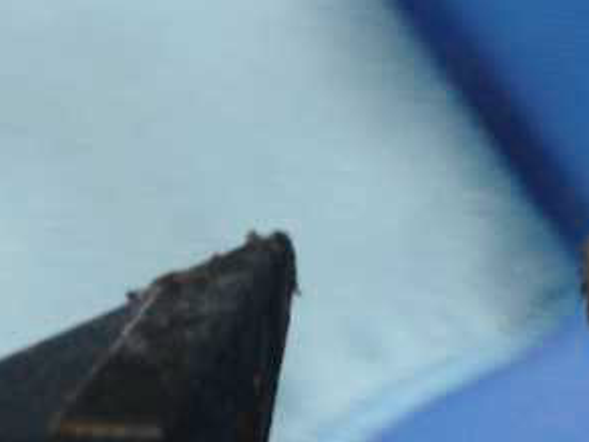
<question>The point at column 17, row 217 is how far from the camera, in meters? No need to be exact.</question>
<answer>0.23 m</answer>
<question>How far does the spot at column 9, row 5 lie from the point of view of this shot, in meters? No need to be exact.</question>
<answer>0.23 m</answer>
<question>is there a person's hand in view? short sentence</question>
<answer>No, there's no hand in view.</answer>
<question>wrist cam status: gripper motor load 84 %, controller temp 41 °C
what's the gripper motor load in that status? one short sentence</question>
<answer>The gripper motor load is 84 %.</answer>
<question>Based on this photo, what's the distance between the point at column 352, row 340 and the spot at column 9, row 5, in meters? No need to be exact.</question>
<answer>0.08 m</answer>
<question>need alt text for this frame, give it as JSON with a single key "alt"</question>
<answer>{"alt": "Close-up of a dark, worn pointed tip against a blurry pale blue surface, with deeper blue areas at the right."}</answer>
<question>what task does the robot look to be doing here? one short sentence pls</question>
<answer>The task isn't clear, as no object is visibly being held or worked on.</answer>
